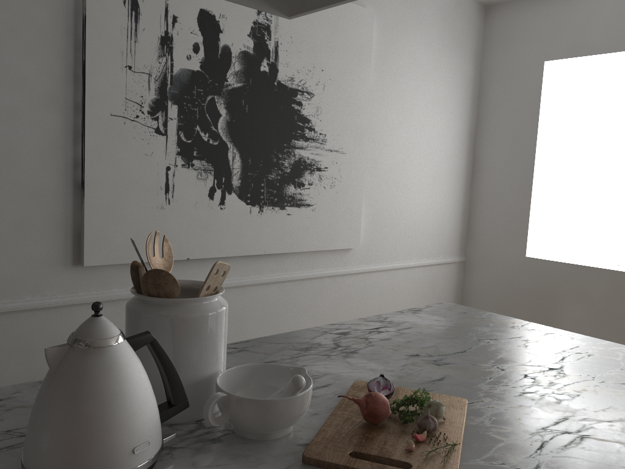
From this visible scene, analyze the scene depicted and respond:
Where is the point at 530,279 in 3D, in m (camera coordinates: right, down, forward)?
(1.44, 0.30, 3.56)

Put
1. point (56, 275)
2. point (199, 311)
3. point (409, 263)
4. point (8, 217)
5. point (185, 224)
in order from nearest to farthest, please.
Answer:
point (199, 311), point (8, 217), point (56, 275), point (185, 224), point (409, 263)

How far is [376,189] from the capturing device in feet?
10.6

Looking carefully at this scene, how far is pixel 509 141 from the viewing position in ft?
12.0

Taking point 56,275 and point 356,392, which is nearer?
point 356,392

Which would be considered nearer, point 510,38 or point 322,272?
point 322,272

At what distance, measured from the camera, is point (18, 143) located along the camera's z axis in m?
1.94

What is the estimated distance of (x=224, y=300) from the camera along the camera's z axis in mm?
958

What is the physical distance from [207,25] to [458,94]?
6.40ft

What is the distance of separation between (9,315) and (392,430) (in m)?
1.66

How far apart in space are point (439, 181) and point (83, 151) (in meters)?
2.32

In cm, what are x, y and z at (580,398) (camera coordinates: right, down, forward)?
(54, 33, 109)

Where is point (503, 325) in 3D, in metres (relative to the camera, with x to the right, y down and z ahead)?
(0.58, 0.27, 1.63)

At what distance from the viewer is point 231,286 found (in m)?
2.60

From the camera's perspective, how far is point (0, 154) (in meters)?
1.90

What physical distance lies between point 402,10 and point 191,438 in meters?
2.95

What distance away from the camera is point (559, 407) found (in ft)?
3.42

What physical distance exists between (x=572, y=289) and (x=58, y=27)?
310 centimetres

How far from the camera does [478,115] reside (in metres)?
3.82

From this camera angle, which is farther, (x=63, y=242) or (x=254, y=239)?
(x=254, y=239)

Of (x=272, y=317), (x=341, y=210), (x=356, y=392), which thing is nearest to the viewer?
(x=356, y=392)

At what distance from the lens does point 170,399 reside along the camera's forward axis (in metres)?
0.80

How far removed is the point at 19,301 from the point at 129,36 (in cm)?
109
